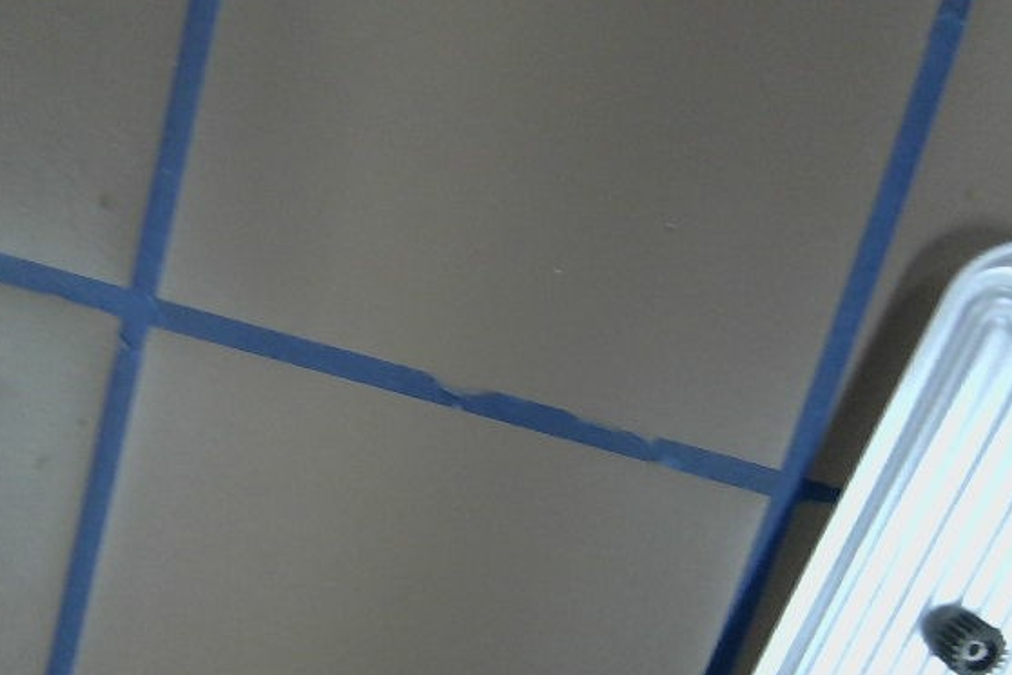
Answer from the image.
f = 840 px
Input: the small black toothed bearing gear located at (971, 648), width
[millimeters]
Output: Just about 20 mm.
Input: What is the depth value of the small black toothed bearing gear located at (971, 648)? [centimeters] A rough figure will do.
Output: Maybe 31 cm.
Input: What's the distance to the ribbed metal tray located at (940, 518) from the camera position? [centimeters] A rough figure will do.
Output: Roughly 30 cm from the viewpoint.
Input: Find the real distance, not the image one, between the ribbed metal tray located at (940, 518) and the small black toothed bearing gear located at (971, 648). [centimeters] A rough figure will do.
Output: About 5 cm apart.
